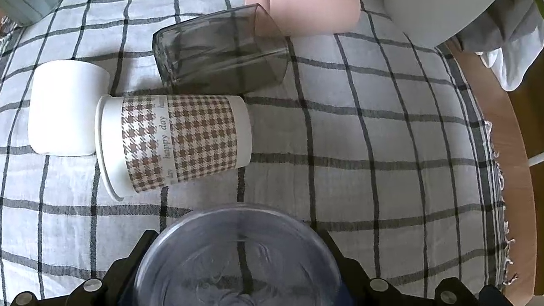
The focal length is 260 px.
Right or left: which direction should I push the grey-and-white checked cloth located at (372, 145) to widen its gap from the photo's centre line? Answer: Right.
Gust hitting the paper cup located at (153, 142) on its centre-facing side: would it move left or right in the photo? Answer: Left.
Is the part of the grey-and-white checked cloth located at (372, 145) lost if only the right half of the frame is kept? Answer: No.
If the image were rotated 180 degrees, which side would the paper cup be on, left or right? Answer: Right.
